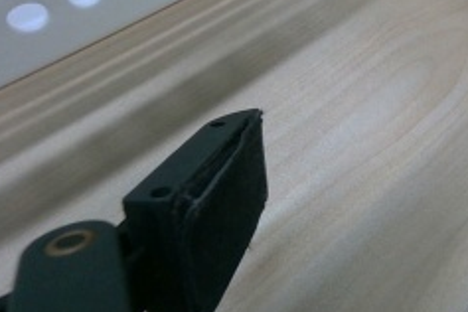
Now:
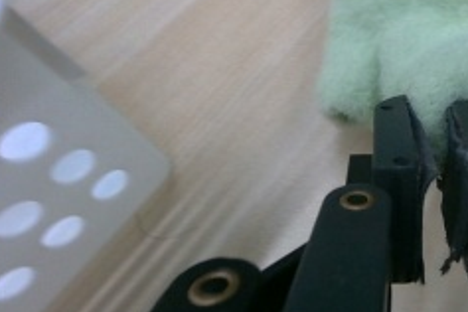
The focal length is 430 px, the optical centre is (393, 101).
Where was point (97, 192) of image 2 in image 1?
out of view
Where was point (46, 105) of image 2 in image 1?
out of view
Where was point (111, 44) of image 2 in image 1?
out of view
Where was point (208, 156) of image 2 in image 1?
out of view
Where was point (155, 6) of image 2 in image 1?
out of view
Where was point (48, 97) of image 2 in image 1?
out of view
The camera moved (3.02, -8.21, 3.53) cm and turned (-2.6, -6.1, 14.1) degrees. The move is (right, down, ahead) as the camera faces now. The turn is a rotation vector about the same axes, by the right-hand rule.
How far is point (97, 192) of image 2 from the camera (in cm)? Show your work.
In image 1: out of view, so can't triangulate
Depth by eye ~ 11.3 cm
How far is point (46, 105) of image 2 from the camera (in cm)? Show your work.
In image 1: out of view, so can't triangulate
Depth by eye ~ 8.8 cm
